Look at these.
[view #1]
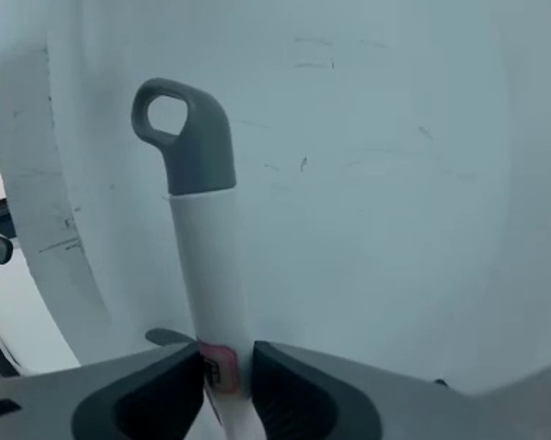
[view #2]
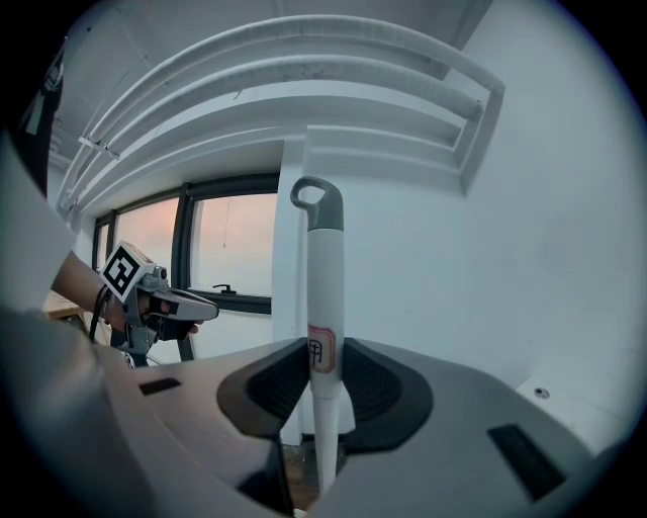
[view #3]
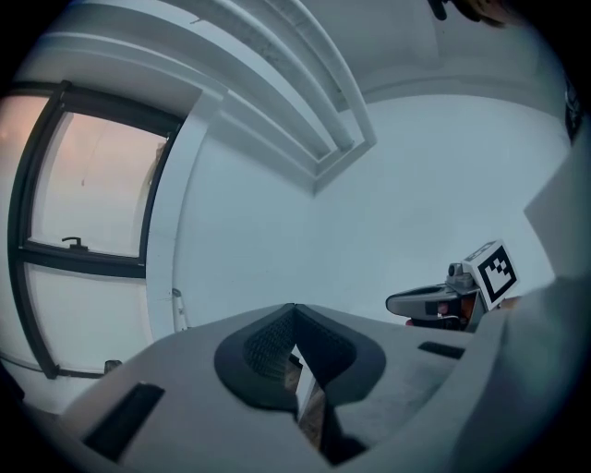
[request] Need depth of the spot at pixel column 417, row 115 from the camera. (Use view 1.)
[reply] 33.9 cm
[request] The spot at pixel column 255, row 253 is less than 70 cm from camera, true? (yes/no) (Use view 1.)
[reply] Yes
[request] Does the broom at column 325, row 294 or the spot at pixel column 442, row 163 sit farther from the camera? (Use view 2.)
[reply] The spot at pixel column 442, row 163
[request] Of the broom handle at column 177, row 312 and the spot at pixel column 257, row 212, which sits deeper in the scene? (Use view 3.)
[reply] The spot at pixel column 257, row 212
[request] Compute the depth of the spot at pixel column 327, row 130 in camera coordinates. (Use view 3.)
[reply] 88.7 cm
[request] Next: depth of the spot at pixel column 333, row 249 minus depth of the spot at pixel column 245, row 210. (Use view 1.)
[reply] 5.5 cm
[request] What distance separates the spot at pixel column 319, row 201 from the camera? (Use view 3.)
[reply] 116.2 cm
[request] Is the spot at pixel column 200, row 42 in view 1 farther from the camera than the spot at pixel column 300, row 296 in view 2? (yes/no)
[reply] No
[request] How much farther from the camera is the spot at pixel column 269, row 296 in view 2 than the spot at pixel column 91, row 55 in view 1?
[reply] 76.8 cm
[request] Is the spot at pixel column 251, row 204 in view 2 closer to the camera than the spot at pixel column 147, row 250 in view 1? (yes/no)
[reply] No
